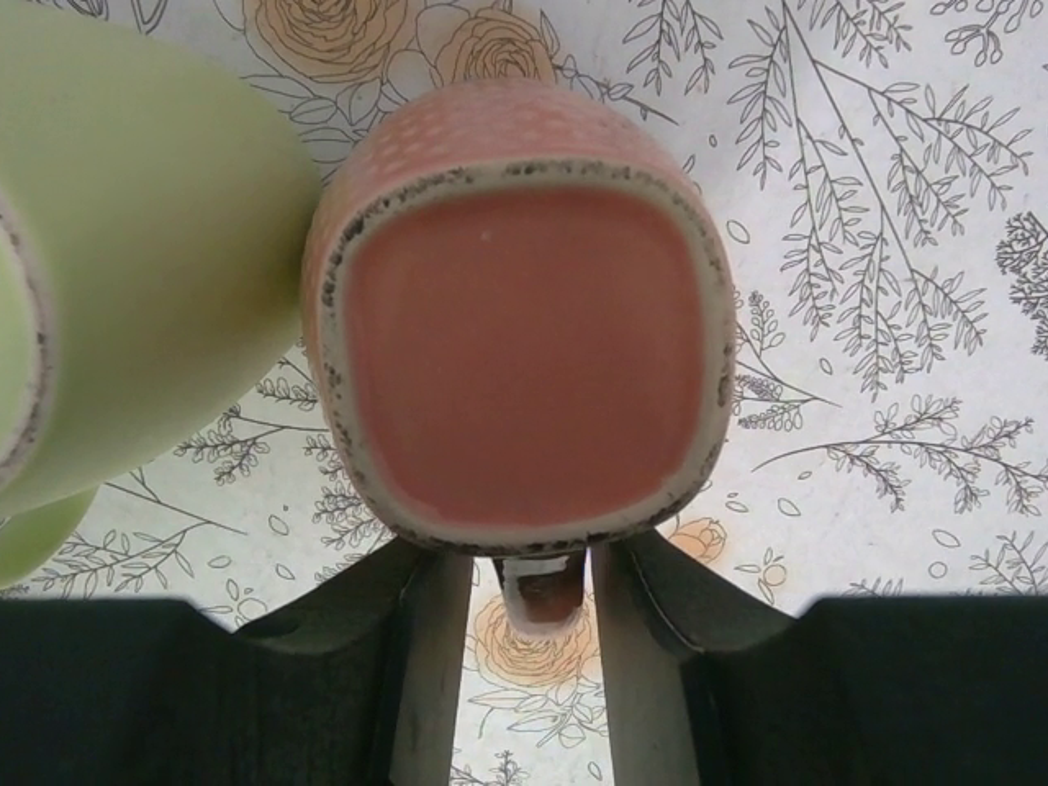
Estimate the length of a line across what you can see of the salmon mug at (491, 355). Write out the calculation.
Physical size ≈ 5.4 cm
Edges: (359, 491), (677, 165)
Size in the image = √((677 - 359)² + (491 - 165)²) = 455 px
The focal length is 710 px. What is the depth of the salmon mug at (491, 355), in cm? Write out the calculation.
Distance = focal length × physical size / size in the image = 710 × 5.4 / 455 = 8.4 cm
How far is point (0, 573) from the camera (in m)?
0.14
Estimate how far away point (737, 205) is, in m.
0.18
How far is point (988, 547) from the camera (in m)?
0.23
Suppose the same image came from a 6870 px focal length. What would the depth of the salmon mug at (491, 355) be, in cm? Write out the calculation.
Distance = focal length × physical size / size in the image = 6870 × 5.4 / 455 = 81.5 cm
